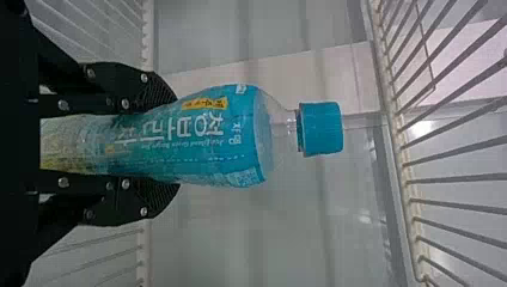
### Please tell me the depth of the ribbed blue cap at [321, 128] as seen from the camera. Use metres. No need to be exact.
Looks like 0.13 m.

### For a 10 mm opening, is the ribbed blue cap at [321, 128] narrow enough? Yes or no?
No

